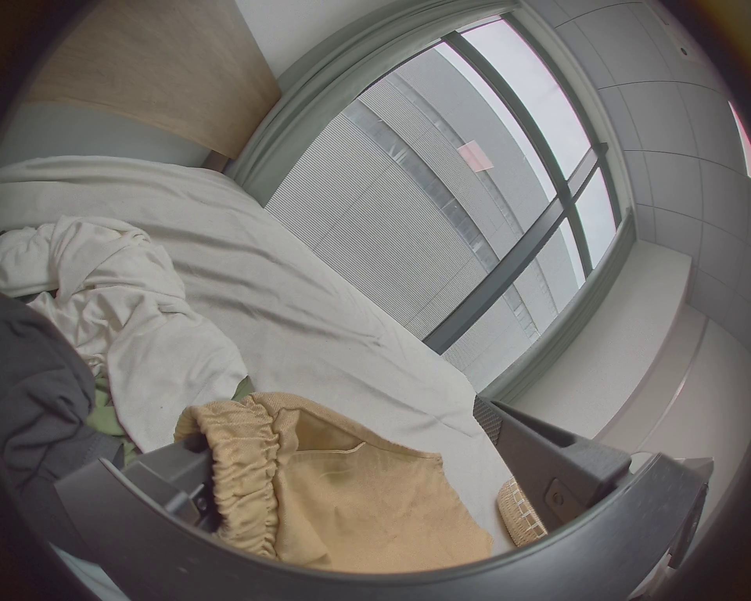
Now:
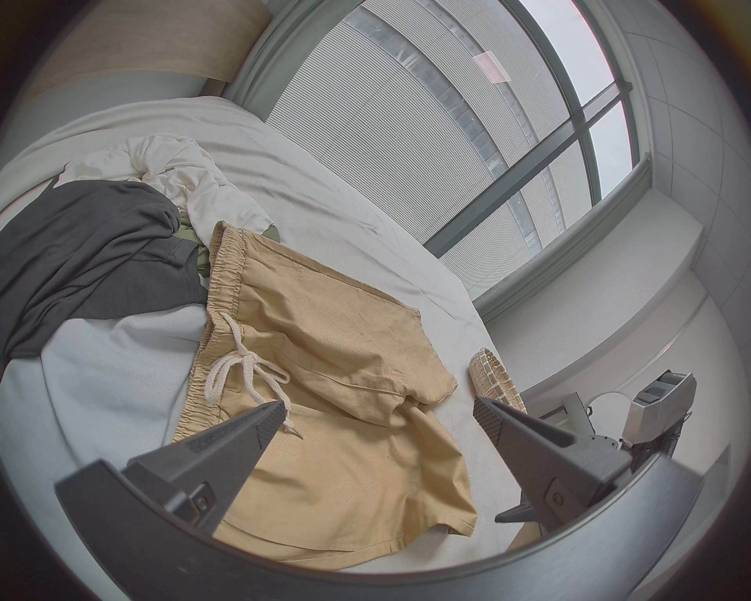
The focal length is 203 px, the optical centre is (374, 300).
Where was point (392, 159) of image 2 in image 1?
[391, 255]
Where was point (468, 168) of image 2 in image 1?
[465, 261]
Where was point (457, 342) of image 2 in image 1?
[480, 472]
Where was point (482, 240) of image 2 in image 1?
[484, 332]
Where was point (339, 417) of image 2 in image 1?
out of view
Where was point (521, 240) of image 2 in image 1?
[522, 326]
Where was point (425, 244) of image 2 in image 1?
[426, 340]
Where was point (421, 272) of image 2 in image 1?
[431, 387]
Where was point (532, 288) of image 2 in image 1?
[537, 371]
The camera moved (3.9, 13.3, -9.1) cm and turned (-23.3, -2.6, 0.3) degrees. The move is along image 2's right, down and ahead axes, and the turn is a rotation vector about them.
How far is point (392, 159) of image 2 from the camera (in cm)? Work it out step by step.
Same point in image 1: (391, 255)
Lens distortion: too large to triangulate
Depth ≈ 102.4 cm
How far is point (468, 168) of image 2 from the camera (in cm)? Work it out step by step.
Same point in image 1: (465, 261)
Lens distortion: too large to triangulate
Depth ≈ 109.7 cm
